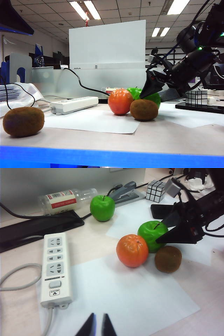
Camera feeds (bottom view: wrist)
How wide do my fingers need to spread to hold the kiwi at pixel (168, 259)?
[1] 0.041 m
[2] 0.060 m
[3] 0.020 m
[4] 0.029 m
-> [2]
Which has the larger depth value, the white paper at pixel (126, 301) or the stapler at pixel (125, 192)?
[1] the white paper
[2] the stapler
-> [2]
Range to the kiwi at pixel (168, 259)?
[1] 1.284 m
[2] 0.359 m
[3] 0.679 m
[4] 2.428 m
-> [2]
